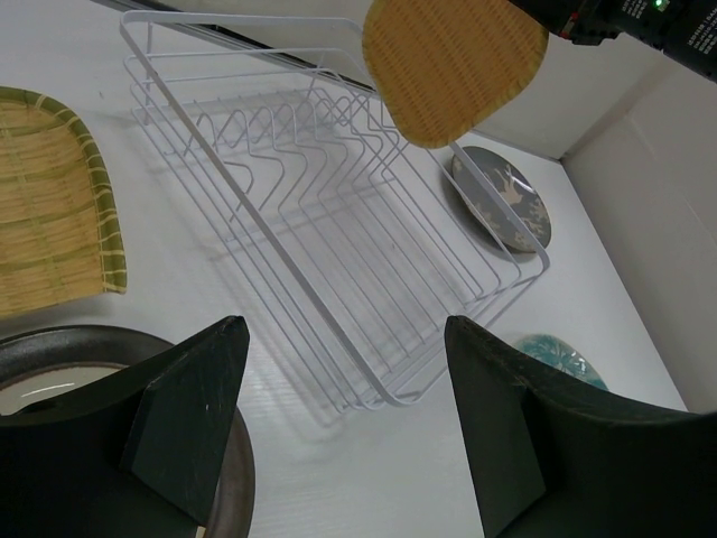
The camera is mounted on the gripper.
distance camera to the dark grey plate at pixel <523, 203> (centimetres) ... 75.7
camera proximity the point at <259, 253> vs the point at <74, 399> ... point at <74, 399>
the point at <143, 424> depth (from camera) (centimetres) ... 7.9
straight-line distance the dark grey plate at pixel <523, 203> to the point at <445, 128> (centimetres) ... 33.5
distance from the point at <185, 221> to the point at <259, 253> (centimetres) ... 7.7
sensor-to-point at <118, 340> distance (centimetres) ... 31.7
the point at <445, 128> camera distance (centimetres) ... 48.3
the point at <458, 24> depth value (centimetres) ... 44.4
